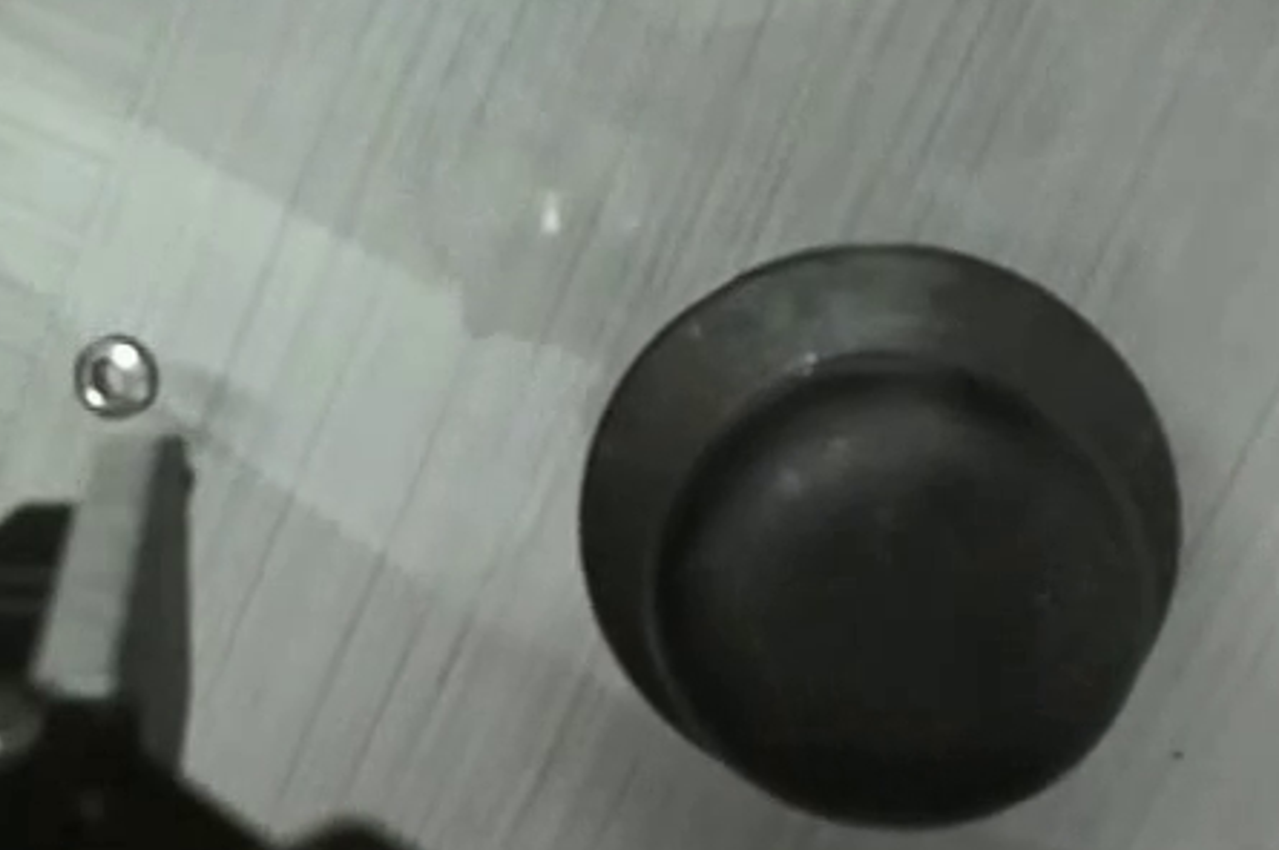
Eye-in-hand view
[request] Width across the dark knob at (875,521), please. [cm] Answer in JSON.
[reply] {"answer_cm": 5.9}
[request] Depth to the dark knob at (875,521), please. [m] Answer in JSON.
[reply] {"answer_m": 0.207}
